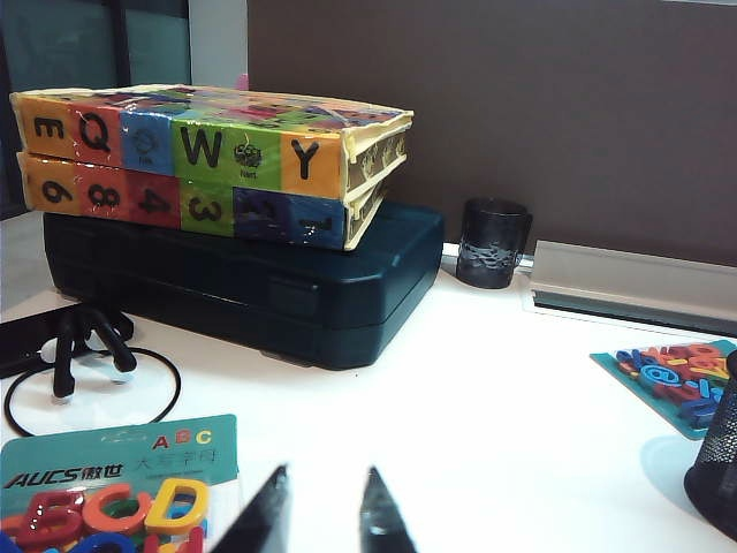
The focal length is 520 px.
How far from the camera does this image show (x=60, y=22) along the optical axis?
7.126ft

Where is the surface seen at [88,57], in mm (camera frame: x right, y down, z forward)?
(-1283, -976, 2319)

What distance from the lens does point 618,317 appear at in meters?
0.61

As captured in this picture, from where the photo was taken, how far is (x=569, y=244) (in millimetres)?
679

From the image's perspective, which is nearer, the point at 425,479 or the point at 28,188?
the point at 425,479

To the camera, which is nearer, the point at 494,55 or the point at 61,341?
the point at 61,341

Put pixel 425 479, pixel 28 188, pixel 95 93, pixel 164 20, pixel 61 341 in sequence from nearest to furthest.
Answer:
1. pixel 425 479
2. pixel 61 341
3. pixel 28 188
4. pixel 95 93
5. pixel 164 20

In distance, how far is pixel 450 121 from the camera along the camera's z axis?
0.67 meters

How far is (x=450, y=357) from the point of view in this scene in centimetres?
49.6

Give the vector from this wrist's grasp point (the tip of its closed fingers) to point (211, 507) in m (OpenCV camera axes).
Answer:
(-0.078, 0.082, 0.180)

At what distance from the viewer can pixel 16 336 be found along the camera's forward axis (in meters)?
0.45

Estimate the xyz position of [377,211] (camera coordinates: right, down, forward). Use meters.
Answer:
(-0.002, -0.078, 0.613)

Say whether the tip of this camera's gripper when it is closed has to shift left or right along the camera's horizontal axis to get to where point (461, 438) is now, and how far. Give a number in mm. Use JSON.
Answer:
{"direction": "right", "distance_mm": 71}

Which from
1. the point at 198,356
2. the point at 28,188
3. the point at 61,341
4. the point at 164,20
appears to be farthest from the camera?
the point at 164,20

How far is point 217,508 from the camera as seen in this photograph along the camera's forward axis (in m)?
0.28

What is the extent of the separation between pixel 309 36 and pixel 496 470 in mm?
557

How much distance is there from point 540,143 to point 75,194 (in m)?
0.53

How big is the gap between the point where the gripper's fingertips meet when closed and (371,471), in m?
0.27

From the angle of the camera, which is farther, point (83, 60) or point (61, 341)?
point (83, 60)

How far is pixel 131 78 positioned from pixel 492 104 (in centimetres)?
239.2

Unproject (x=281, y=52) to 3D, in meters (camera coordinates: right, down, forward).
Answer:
(-0.125, -0.290, 0.676)

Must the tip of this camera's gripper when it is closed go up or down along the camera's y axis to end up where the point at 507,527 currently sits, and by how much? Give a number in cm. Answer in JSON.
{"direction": "down", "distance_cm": 11.3}

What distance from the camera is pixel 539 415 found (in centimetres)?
42.5

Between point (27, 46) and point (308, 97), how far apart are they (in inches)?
80.03

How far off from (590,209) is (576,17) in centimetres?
22.9

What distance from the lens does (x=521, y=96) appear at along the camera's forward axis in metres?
0.64

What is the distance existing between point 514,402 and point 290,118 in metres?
0.33
